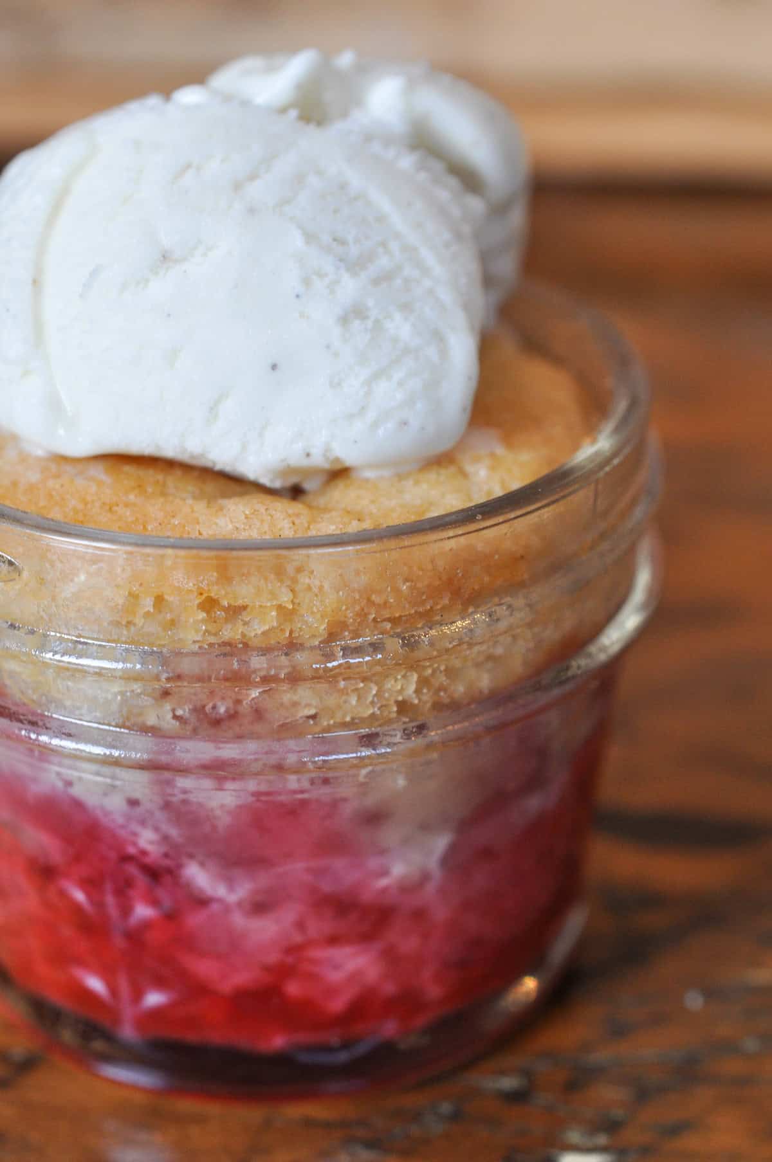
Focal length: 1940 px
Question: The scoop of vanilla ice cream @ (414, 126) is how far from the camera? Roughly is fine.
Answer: 194 mm

